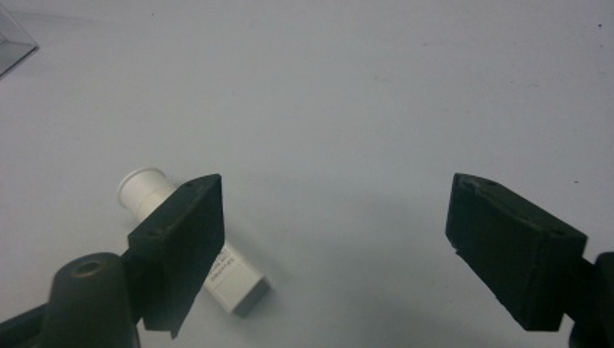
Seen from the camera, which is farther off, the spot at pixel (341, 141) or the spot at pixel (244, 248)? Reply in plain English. The spot at pixel (341, 141) is farther.
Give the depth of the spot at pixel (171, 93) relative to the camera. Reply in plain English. Roughly 23.2 cm from the viewpoint.
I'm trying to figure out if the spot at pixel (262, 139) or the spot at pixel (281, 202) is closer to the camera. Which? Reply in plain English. Pretty sure it's the spot at pixel (281, 202).
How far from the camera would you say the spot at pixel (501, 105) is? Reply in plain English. Looks like 19.3 cm.
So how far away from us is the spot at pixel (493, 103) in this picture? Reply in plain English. 19.4 cm, roughly.
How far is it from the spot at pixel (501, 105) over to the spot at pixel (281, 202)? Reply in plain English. They're about 14.7 cm apart.
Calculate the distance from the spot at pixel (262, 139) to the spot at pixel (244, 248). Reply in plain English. Approximately 7.1 cm.
